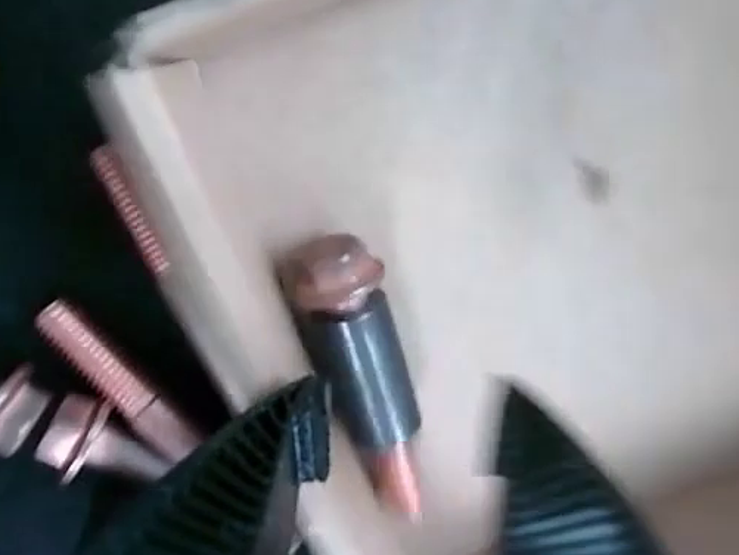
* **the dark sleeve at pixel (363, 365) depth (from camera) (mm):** 158
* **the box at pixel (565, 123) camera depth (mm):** 167
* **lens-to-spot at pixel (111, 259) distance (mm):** 157
